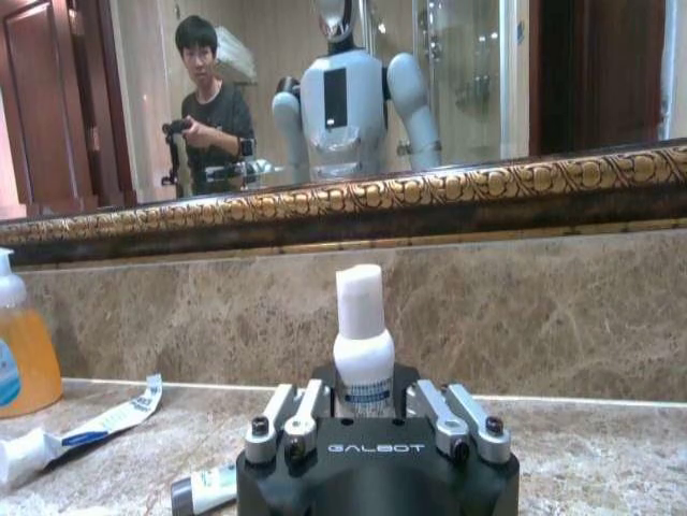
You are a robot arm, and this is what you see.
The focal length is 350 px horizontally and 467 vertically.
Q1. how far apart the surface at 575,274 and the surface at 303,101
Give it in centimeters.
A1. 102.3 cm

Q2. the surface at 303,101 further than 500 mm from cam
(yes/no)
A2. yes

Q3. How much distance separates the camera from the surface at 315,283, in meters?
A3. 0.396 m

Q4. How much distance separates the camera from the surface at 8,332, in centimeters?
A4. 42.5 cm

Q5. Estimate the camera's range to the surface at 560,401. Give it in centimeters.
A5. 34.1 cm

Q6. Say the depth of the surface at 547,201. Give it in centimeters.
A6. 32.2 cm

